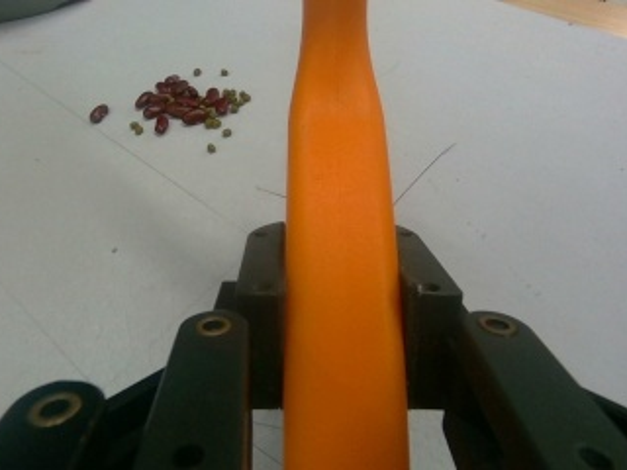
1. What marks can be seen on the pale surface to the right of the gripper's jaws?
There is a thin, dark diagonal line, along with a few faint specks.
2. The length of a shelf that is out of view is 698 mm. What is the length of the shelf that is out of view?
The shelf is 698 mm long.
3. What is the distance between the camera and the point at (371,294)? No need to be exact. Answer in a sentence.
The point at (371,294) sits 8 cm from the camera.
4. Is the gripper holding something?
Yes, the gripper is holding something between its jaws.
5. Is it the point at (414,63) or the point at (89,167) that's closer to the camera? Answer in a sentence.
Checking the point at (414,63) against the point at (89,167), the one with less depth is the point at (89,167).
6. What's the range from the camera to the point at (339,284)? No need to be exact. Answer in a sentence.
The point at (339,284) appears at a camera distance of 8 cm.
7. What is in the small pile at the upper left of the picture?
It is a pile of dark red beans mixed with small green ones.
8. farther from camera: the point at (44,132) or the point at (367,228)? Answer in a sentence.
Between the point at (44,132) and the point at (367,228), the one lying at greater depth is the point at (44,132).
